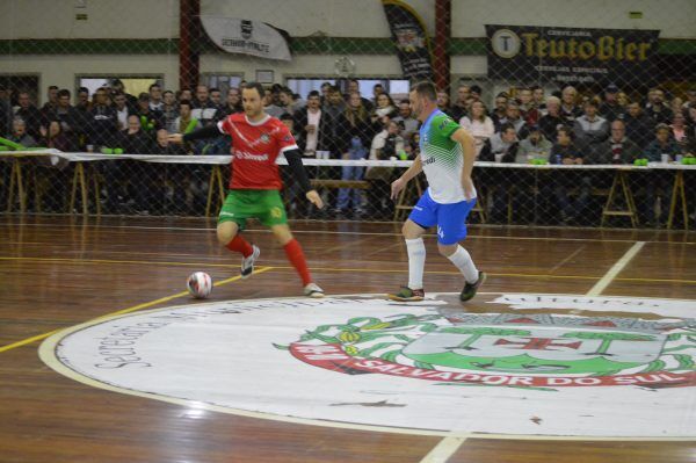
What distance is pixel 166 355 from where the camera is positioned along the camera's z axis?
5.21 metres

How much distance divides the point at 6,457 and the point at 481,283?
4.79m

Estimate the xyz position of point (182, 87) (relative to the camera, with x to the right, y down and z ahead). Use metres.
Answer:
(-2.74, -2.39, 18.73)

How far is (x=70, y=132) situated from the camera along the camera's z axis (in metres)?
15.8

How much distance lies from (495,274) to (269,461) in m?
5.66

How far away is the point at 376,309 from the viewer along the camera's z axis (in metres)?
6.77

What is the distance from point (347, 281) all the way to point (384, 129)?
21.4 ft

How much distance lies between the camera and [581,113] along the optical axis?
14.0 m

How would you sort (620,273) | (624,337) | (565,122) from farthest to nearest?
(565,122), (620,273), (624,337)

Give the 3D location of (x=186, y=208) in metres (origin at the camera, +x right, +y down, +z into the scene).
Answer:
(-2.24, -0.32, 15.63)

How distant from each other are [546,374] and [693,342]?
119cm

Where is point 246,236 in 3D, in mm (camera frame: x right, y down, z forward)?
(-1117, 51, 12414)

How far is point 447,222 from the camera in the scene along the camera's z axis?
722 centimetres

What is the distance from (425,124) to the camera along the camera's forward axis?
730cm

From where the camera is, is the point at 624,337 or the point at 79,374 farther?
the point at 624,337

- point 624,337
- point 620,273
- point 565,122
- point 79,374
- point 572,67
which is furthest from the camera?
point 572,67

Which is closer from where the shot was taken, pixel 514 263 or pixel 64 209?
pixel 514 263

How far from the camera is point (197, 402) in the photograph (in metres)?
4.30

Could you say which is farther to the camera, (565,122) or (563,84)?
(563,84)

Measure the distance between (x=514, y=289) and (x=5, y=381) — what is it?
165 inches

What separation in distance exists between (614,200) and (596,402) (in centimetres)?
1058

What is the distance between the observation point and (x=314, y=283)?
771cm

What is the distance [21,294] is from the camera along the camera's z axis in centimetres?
745
